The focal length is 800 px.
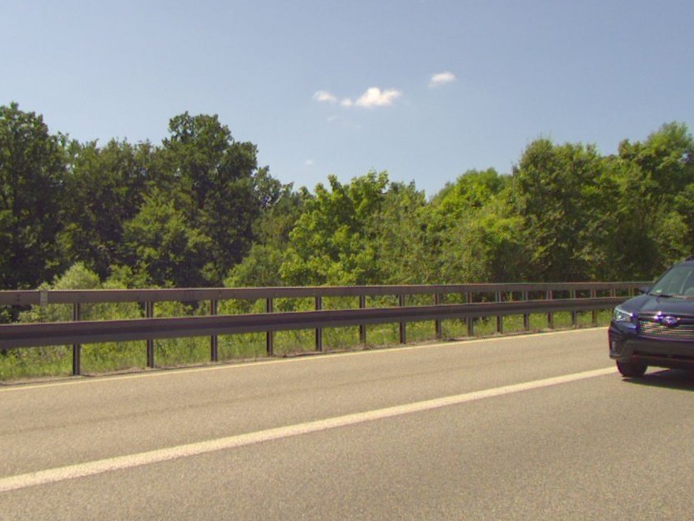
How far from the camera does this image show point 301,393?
31.2 ft

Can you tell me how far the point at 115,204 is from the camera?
6749 centimetres

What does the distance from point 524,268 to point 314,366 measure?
963 inches

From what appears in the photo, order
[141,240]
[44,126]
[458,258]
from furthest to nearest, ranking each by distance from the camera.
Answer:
[141,240], [44,126], [458,258]

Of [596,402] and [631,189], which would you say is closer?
[596,402]

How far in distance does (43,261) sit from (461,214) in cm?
2874

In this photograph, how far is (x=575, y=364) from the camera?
13.4 m

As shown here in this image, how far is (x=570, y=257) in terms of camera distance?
3607 centimetres

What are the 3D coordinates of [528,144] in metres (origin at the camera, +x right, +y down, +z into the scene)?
(7.81, -4.96, 37.81)

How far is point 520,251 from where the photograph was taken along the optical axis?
3313cm

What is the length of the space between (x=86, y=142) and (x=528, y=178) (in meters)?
42.8

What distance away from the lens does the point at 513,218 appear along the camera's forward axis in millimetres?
33219

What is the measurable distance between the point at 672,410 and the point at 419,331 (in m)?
9.38

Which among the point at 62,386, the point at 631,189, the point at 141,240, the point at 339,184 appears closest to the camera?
the point at 62,386

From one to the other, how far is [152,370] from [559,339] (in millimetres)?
9572

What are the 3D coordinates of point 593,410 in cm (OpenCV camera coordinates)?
(254, 153, 915)

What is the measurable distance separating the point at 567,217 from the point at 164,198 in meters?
38.4

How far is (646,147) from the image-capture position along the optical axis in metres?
46.6

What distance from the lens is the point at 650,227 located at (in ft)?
169

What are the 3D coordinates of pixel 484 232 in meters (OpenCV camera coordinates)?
(5.22, -1.07, 33.15)

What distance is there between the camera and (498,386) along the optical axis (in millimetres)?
10680

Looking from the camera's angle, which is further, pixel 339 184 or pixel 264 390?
pixel 339 184

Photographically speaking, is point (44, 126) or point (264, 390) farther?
point (44, 126)
